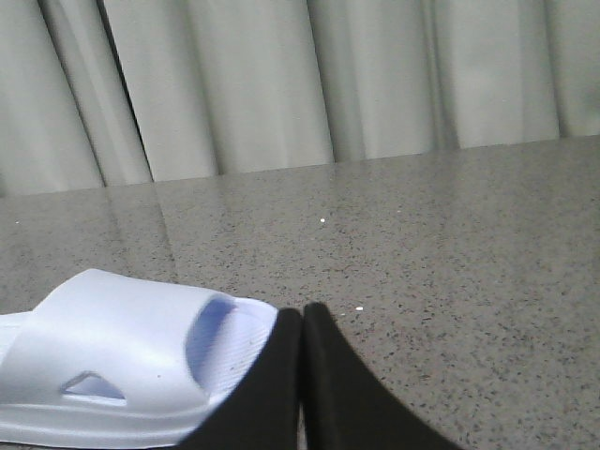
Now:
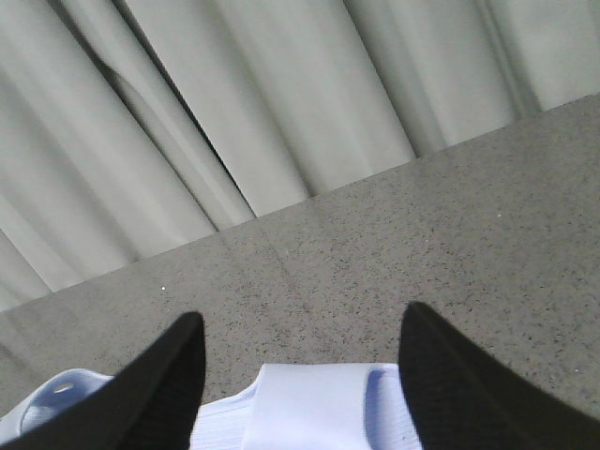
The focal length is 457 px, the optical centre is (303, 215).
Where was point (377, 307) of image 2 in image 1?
[251, 264]
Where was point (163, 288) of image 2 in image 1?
[17, 222]
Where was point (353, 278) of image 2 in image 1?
[235, 239]
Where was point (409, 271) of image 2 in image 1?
[295, 240]
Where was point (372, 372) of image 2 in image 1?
[217, 302]
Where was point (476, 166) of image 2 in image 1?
[389, 175]
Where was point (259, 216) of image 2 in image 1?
[156, 180]
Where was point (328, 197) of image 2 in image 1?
[236, 177]
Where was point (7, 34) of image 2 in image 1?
out of view
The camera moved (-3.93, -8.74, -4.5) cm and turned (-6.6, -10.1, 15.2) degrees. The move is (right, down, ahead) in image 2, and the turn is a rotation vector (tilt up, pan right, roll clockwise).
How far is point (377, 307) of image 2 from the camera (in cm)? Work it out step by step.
Same point in image 1: (251, 264)
Lens distortion: small
Without the rotation = (251, 264) rotated by (6.6, 10.1, -15.2) degrees = (339, 213)
Shift in y = 213 - 307 = -94 px
Pixels from centre = 213 - 215 = -2 px
Depth = (focal length * move down - pixels from centre * move ahead) / shift = (457 * (-8.74) - (-2) * (-4.5)) / (-94) = (-3994.18 - 9) / (-94) = -4003.18 / (-94) = 42.6 cm
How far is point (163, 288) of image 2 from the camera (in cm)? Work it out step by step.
Same point in image 1: (17, 222)
Lens distortion: small
Without the rotation = (17, 222) rotated by (6.6, 10.1, -15.2) degrees = (123, 230)
Shift in y = 230 - 288 = -58 px
Pixels from centre = 230 - 215 = 15 px
Depth = (focal length * move down - pixels from centre * move ahead) / shift = (457 * (-8.74) - 15 * (-4.5)) / (-58) = (-3994.18 - (-67.5)) / (-58) = -3926.68 / (-58) = 67.7 cm
